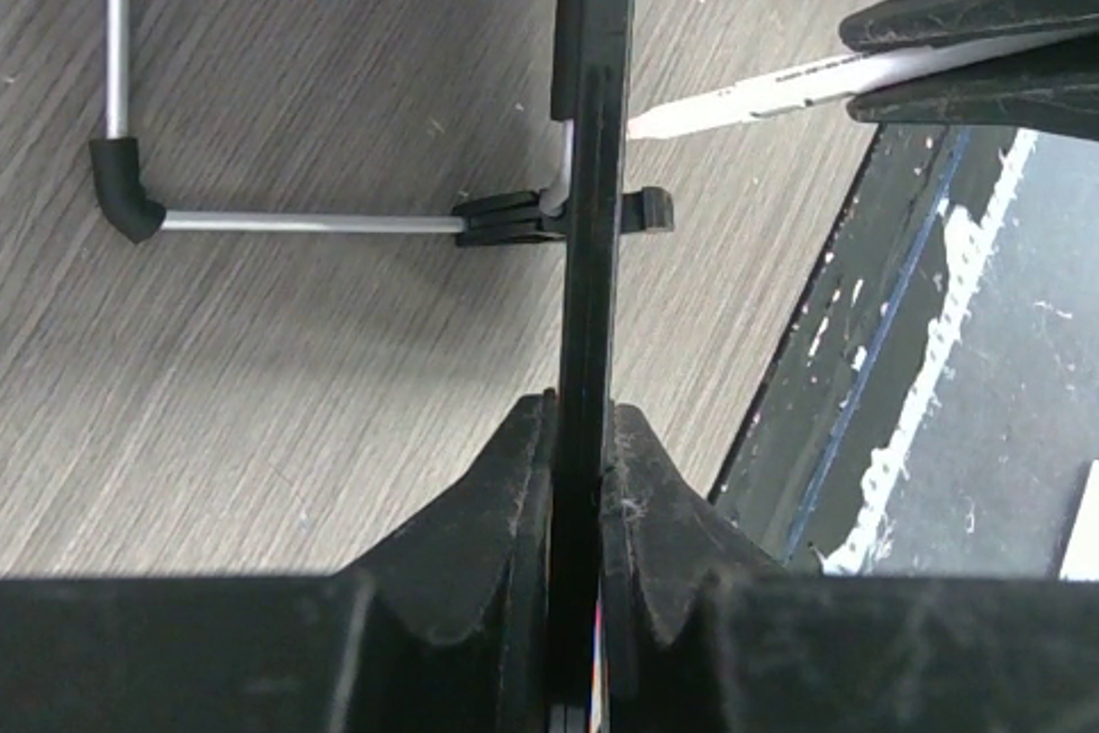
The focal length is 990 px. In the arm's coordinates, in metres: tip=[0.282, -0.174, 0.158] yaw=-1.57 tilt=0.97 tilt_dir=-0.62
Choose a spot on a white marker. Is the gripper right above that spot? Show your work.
White marker: at (838, 78)
Where the gripper would land: (213, 310)
Gap right in the image ≈ 0.106 m
Gap up in the image ≈ 0.059 m
Image right, in the arm's axes = (cos(yaw), sin(yaw)) = (cos(-1.57), sin(-1.57)) = (0.001, -1.000)
Image up, in the arm's axes = (-sin(yaw), cos(yaw)) = (1.000, 0.001)
Move = gap right × image right + gap up × image up = 0.106 × (0.001, -1.000) + 0.059 × (1.000, 0.001) = (0.059, -0.106) m
Target = tip + move = (0.282, -0.174) + (0.059, -0.106) = (0.341, -0.280) m
Distance to move = √(0.059² + (-0.106)²) = 0.121 m
Lined up (within 0.02 m)? 0.121 ≥ 0.02, so no
